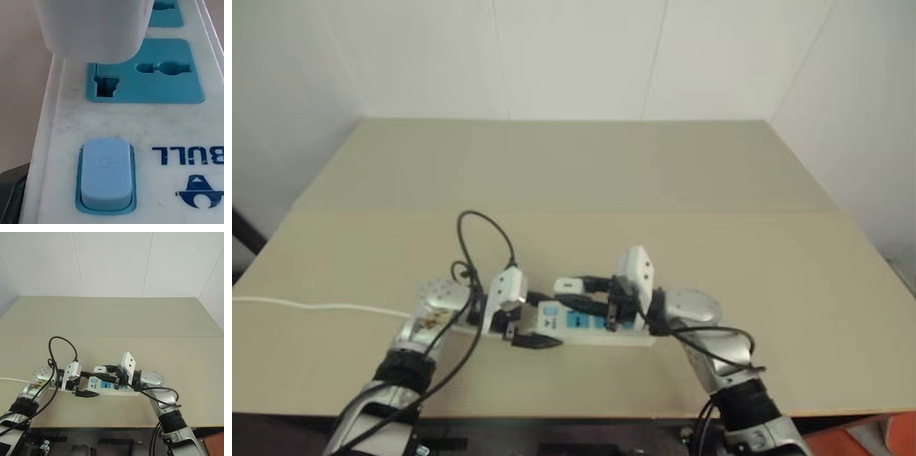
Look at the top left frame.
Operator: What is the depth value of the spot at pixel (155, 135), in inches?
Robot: Somewhere near 3.4 in.
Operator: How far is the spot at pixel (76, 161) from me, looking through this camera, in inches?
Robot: Roughly 3.1 in from the viewpoint.
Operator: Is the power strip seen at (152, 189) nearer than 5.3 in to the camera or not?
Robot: yes
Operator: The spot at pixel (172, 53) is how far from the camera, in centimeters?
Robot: Around 11.3 cm.
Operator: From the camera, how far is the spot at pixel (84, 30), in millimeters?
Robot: It's about 75 mm away.
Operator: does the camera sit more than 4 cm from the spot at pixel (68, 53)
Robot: yes
